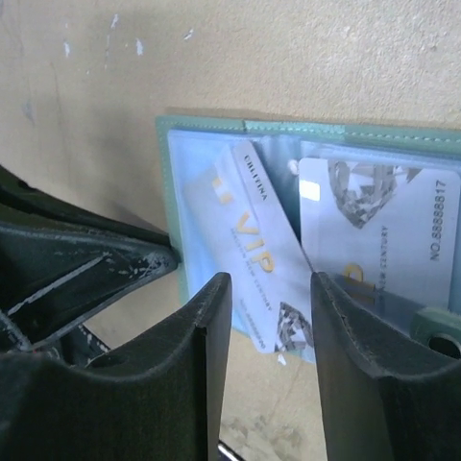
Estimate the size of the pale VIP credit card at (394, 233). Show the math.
True size ≈ 5.3 cm
Endpoints: (302, 226), (454, 239)
Size in the image = √((454 - 302)² + (239 - 226)²) = 153 px
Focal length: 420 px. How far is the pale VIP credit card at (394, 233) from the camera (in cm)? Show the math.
Depth = focal length × true size / size in the image = 420 × 5.3 / 153 = 14.5 cm
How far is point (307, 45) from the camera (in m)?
0.141
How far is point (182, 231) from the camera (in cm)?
20.7
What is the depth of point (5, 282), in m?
0.192
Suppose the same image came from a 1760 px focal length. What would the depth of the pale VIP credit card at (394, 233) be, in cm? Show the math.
Depth = focal length × true size / size in the image = 1760 × 5.3 / 153 = 61.0 cm
